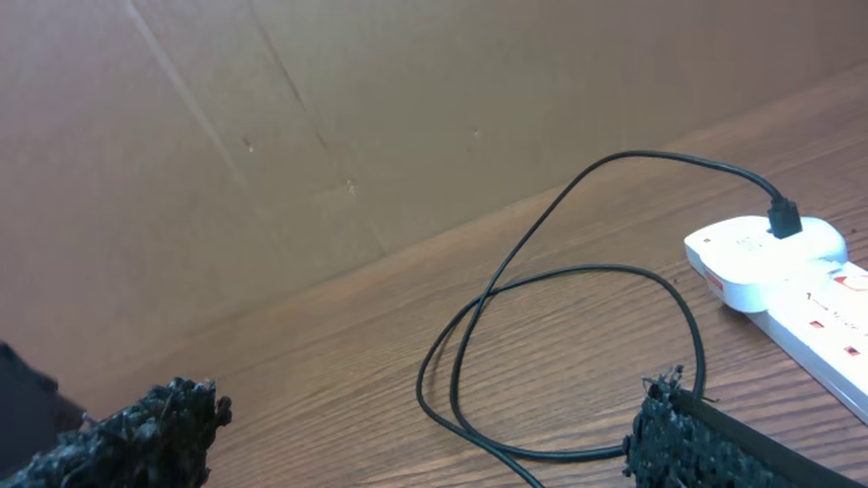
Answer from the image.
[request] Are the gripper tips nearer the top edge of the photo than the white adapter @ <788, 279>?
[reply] no
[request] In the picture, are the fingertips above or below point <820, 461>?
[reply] above
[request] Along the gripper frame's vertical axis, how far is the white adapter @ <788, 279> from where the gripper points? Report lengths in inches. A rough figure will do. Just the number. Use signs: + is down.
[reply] 2
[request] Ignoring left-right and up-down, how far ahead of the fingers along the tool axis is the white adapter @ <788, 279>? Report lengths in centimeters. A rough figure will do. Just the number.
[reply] 16
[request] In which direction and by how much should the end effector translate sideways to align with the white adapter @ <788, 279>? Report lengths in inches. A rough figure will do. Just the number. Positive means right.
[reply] 8
